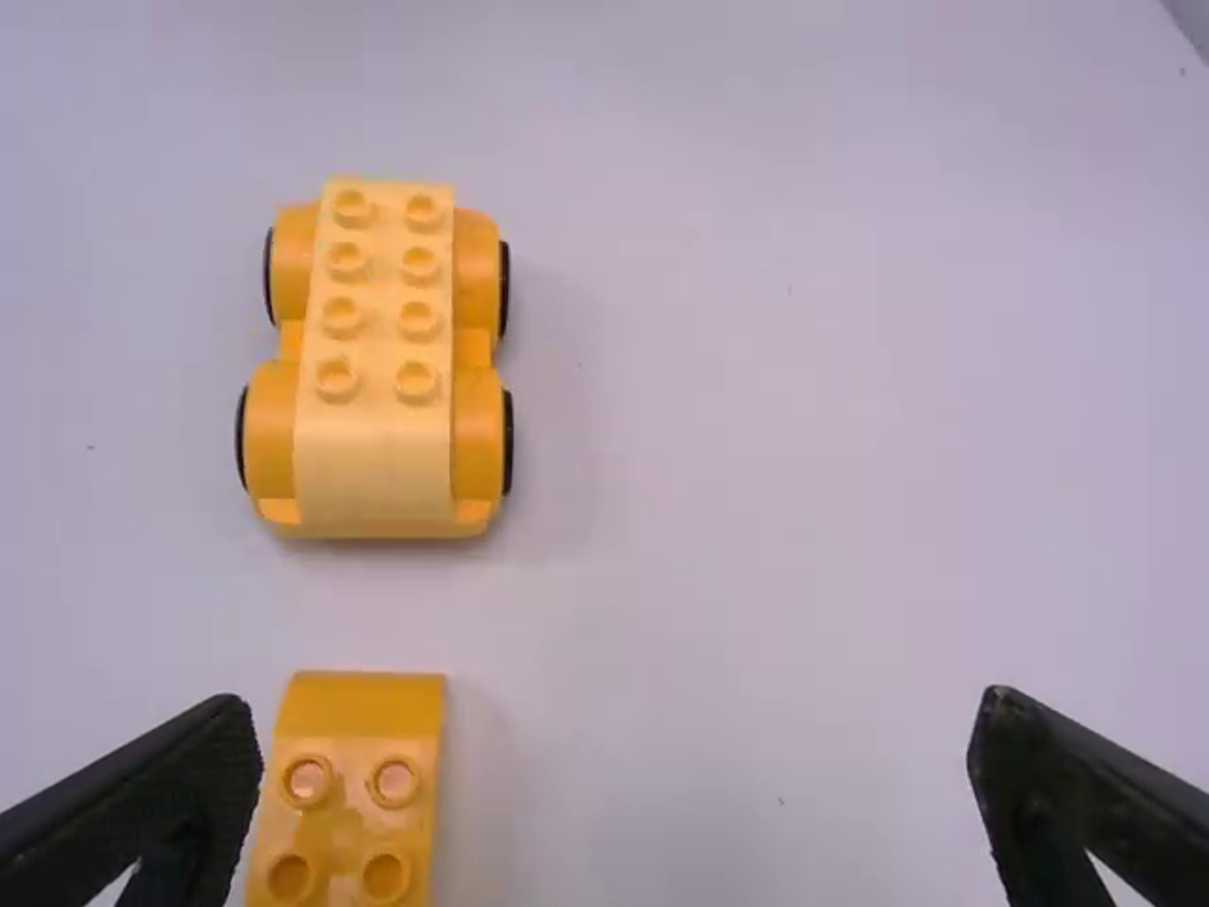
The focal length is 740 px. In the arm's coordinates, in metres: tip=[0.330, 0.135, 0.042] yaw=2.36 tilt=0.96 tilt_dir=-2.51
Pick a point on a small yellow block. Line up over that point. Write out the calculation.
Small yellow block: pixel (359, 711)
Spot straight below the gripper: (537, 786)
Gap right in the image ≈ -0.038 m
Gap up in the image ≈ 0.011 m
Image right, in the arm's axes = (cos(yaw), sin(yaw)) = (cos(2.36), sin(2.36)) = (-0.710, 0.704)
Image up, in the arm's axes = (-sin(yaw), cos(yaw)) = (-0.704, -0.710)
Move = gap right × image right + gap up × image up = -0.038 × (-0.710, 0.704) + 0.011 × (-0.704, -0.710) = (0.019, -0.035) m
Goal = tip + move = (0.330, 0.135) + (0.019, -0.035) = (0.349, 0.100) m
Length of the move = √(0.019² + (-0.035)²) = 0.040 m
Lined up to begin with (within 0.02 m)? 0.040 ≥ 0.02, so no
